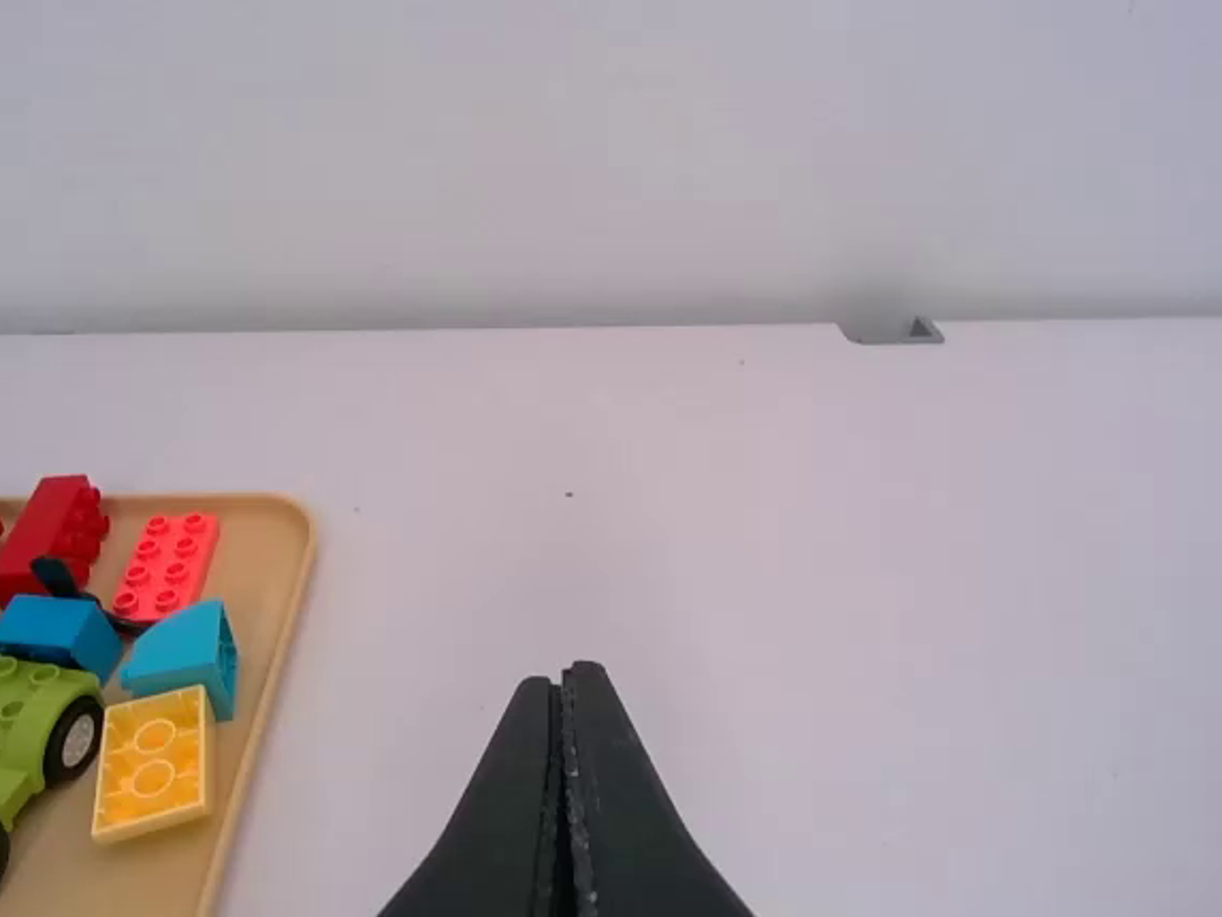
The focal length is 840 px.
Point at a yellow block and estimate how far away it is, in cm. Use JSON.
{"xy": [152, 764], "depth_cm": 26.7}
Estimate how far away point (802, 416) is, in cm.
47.9
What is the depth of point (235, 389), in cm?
50.1
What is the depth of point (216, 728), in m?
0.295
